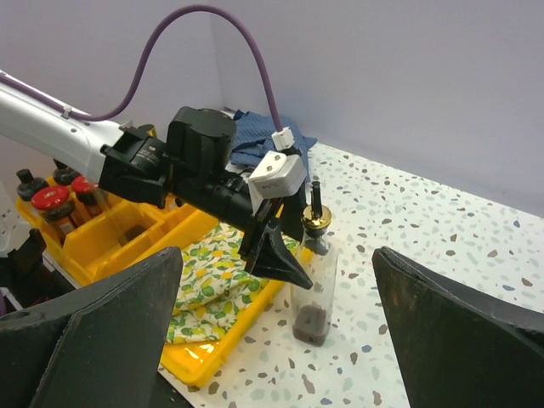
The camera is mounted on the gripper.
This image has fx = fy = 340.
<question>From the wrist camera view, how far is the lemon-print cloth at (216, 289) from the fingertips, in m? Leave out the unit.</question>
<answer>0.426</answer>
